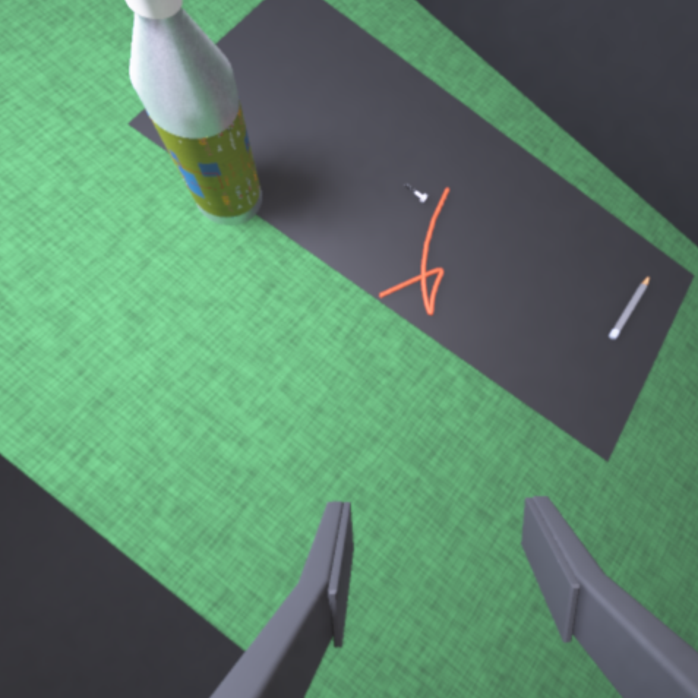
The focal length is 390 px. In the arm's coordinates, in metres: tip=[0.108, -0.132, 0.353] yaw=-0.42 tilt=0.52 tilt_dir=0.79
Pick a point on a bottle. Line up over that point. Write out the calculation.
Bottle: pixel (189, 92)
Spot straight below the gripper: (349, 457)
Error right in the picture ≈ -0.114 m
Error up in the picture ≈ 0.249 m
Picture right, in the arm's axes = (cos(yaw), sin(yaw)) = (cos(-0.42), sin(-0.42)) = (0.913, -0.408)
Picture up, in the arm's axes = (-sin(yaw), cos(yaw)) = (0.408, 0.913)
Move = error right × picture right + error up × picture up = -0.114 × (0.913, -0.408) + 0.249 × (0.408, 0.913) = (-0.002, 0.274) m
New position = tip + move = (0.108, -0.132) + (-0.002, 0.274) = (0.106, 0.142) m
Distance to move = √((-0.002)² + 0.274²) = 0.274 m
Lined up to begin with (within 0.02 m)? 0.274 ≥ 0.02, so no
